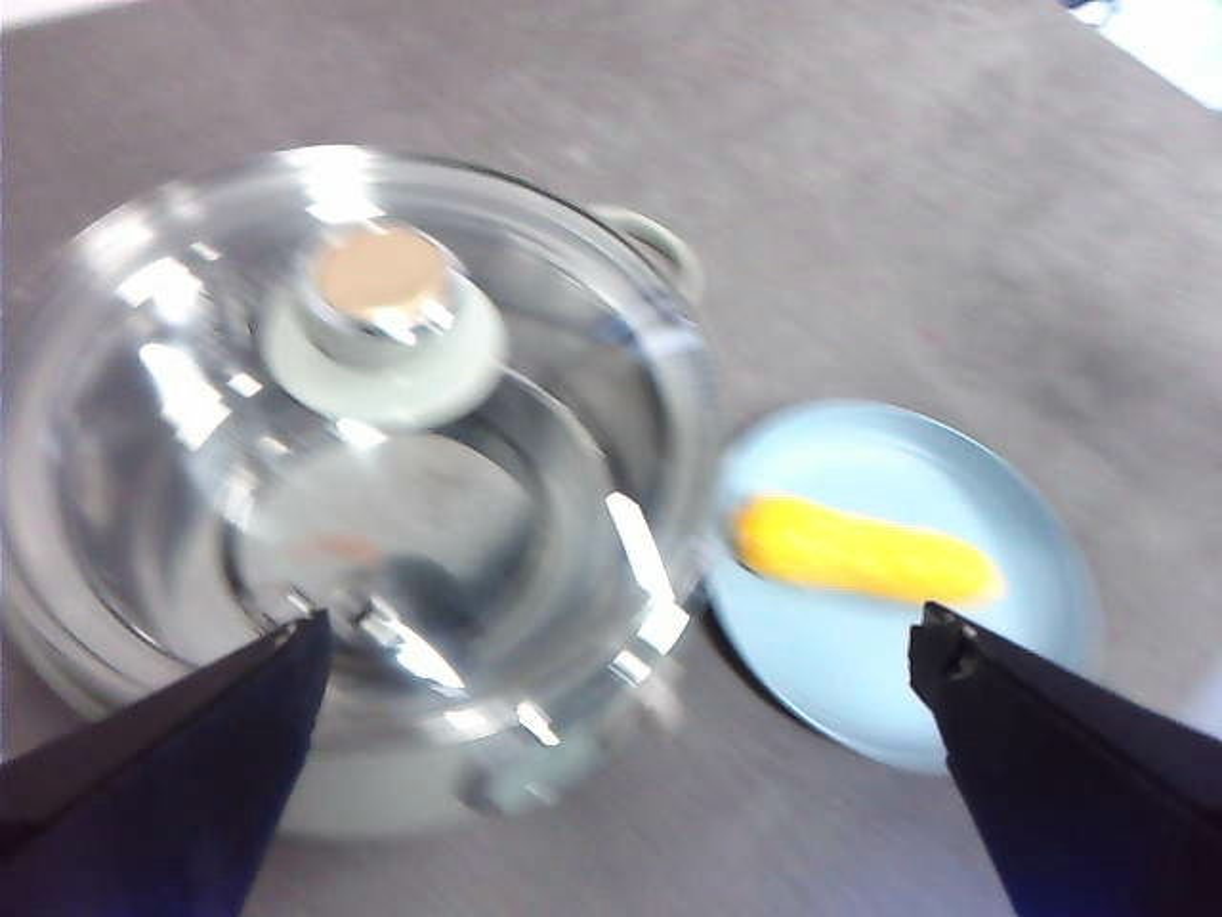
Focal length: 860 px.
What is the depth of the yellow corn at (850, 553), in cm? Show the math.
Physical size: about 14.6 cm
Opposite edges: (732, 524), (1002, 591)
Size in the image = sqrt((1002 - 732)^2 + (591 - 524)^2) = 278 px
Depth = focal length * physical size / size in the image = 860 * 14.6 / 278 = 45.2 cm
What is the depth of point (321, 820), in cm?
7.4
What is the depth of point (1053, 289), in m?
0.605
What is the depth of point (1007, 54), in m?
0.759
